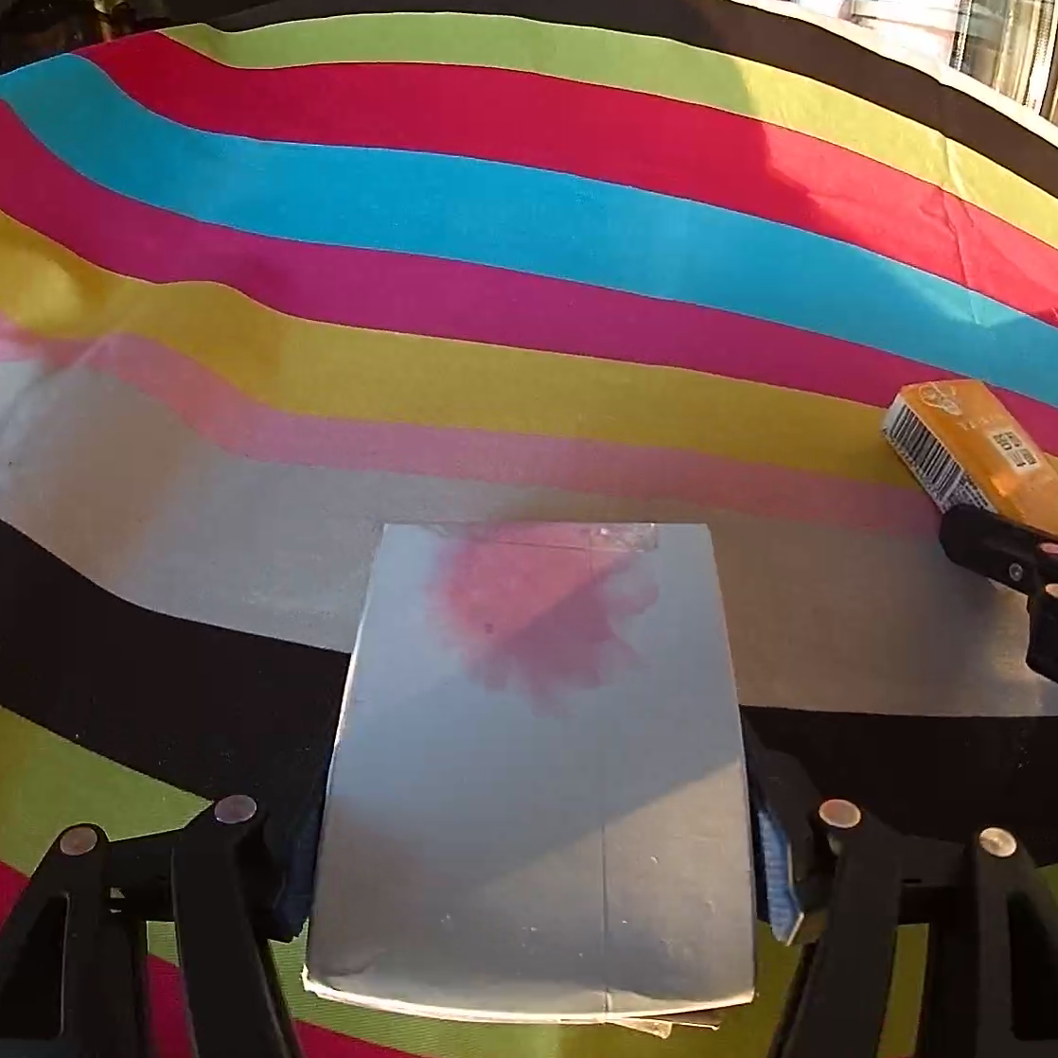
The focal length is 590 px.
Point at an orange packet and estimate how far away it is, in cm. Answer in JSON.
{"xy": [958, 439], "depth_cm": 14.7}
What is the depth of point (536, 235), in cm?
22.4
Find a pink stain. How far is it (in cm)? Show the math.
Position in the image: (532, 606)
Endpoints: (434, 584), (630, 645)
Apparent size = √((630 − 434)² + (645 − 584)²) = 205 px
Real size ≈ 3.7 cm
Depth = focal length × real size / apparent size = 590 × 3.7 / 205 = 10.6 cm
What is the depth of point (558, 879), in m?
0.072
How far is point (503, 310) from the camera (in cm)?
21.0
